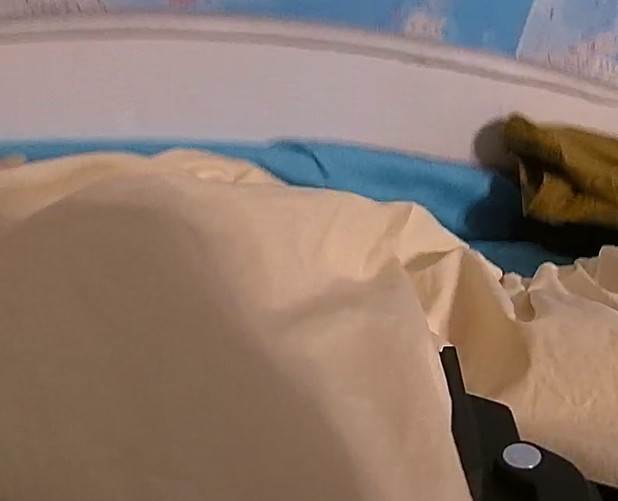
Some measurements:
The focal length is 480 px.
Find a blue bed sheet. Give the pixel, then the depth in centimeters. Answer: (385,175), 40.7 cm
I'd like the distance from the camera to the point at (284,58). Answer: ~34.8 cm
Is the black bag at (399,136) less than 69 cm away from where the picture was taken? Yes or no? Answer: No black bag visible
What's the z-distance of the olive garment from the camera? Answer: ~33.4 cm
